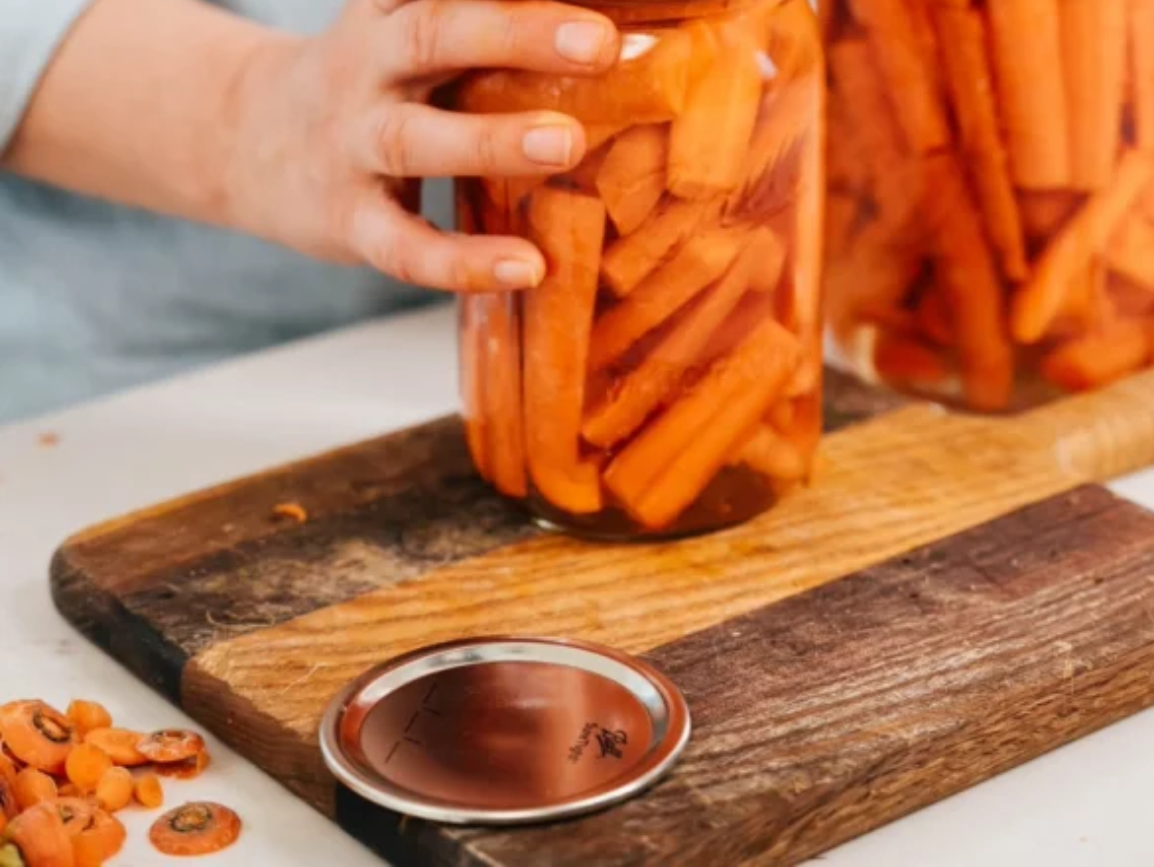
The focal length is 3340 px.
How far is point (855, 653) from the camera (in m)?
0.822
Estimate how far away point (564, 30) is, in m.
0.812
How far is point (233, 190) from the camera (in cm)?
94.0
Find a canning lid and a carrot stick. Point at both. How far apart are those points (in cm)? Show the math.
Canning lid: at (505, 730), depth ~ 78.6 cm
Carrot stick: at (560, 347), depth ~ 85.4 cm
Difference across the image ~ 8.6 cm
Depth difference = 85.4 - 78.6 = 6.8 cm
Distance = sqrt(difference across the image**2 + depth difference**2) = sqrt(8.6**2 + 6.8**2) = 11.0 cm
